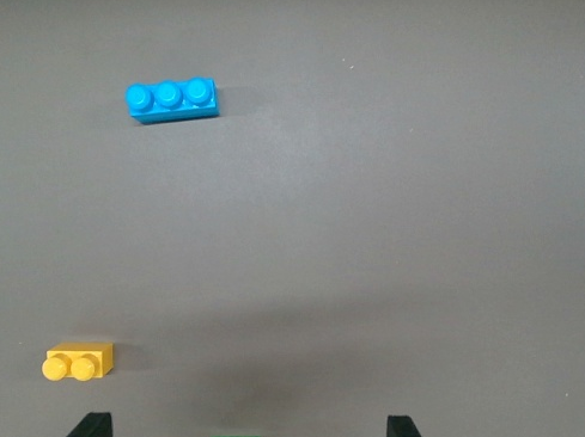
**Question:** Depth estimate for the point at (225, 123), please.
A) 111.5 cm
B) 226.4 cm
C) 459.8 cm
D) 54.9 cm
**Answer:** D

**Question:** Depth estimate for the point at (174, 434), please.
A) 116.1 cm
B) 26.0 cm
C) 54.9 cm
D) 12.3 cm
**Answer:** C

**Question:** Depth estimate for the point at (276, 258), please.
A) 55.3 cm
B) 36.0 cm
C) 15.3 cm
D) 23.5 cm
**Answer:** A

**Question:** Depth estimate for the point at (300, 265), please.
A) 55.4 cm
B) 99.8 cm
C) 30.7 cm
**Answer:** A

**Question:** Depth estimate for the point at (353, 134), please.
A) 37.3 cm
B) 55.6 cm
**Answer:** B

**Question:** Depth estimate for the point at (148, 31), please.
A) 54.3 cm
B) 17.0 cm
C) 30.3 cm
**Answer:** A

